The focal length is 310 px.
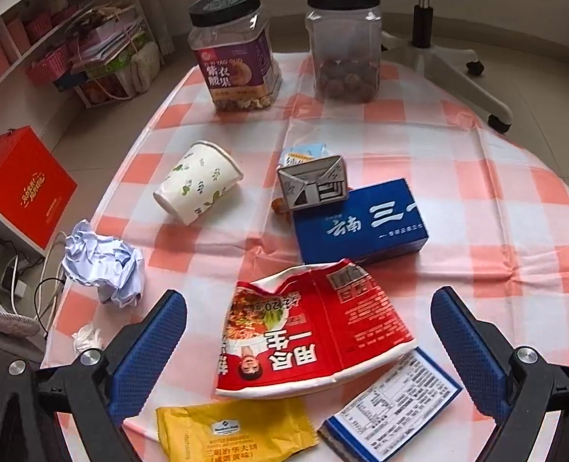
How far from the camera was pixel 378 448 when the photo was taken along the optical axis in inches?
6.82

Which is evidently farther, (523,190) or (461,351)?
(523,190)

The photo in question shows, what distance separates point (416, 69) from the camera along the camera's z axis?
2.038ft

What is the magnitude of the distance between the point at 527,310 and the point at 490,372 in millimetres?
227

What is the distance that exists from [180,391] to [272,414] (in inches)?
3.53

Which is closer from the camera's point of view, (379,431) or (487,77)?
(379,431)

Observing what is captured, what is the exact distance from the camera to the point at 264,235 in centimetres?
30.5

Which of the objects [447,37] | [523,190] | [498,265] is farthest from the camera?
[447,37]

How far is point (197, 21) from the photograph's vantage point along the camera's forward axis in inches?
11.69

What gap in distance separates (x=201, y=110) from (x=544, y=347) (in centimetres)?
53.5

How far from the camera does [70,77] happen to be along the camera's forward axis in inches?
36.37

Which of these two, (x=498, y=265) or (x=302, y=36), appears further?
(x=302, y=36)

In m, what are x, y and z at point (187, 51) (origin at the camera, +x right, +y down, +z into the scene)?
(-0.467, -0.816, 1.186)

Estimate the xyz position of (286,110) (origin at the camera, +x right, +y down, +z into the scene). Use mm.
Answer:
(1, -165, 396)

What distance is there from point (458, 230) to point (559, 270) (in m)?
0.127

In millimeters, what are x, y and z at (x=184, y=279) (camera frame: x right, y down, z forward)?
(-102, 50, 298)

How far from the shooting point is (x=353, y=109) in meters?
0.377

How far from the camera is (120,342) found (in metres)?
0.080

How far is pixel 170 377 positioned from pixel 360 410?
6.66 inches

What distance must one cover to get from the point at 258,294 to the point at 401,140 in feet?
0.827

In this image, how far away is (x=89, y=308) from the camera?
0.978 ft

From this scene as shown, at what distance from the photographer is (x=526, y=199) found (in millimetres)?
262

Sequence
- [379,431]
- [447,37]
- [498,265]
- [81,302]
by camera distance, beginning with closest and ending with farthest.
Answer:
[379,431]
[498,265]
[81,302]
[447,37]
